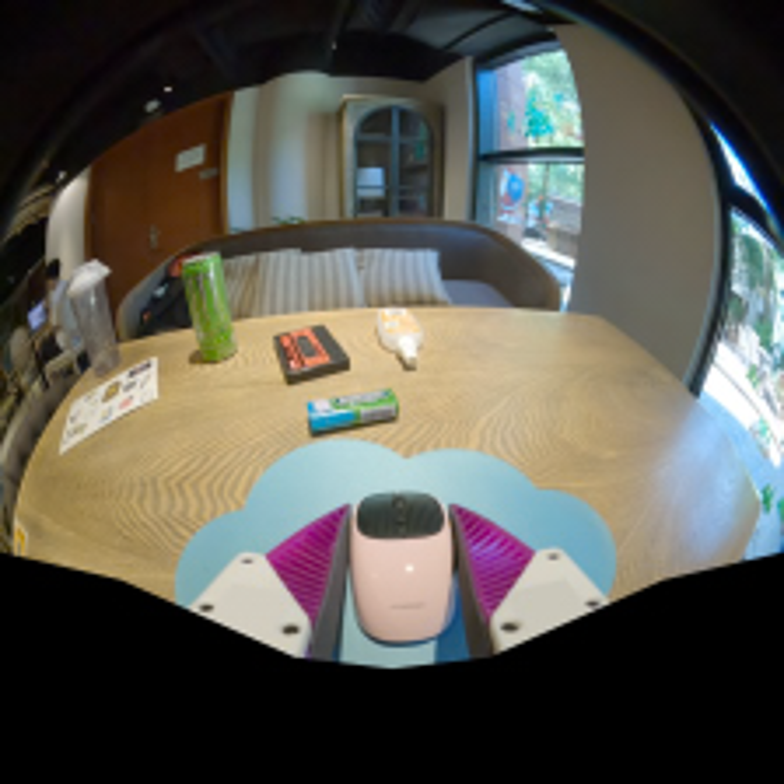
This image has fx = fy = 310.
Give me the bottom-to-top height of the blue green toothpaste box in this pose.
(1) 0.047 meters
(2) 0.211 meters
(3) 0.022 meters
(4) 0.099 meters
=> (3)
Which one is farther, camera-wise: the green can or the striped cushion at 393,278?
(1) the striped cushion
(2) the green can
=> (1)
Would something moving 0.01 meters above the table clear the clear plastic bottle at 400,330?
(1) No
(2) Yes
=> (1)
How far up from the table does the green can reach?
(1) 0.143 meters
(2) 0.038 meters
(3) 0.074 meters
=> (1)
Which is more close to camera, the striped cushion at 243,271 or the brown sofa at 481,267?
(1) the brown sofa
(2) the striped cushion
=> (2)
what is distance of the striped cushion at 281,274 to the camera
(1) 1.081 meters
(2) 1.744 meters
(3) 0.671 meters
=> (1)
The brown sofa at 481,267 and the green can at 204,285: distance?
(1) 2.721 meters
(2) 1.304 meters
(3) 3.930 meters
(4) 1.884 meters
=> (2)
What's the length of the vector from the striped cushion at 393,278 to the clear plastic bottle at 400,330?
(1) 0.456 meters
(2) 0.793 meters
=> (2)
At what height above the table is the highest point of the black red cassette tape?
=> 0.017 meters.
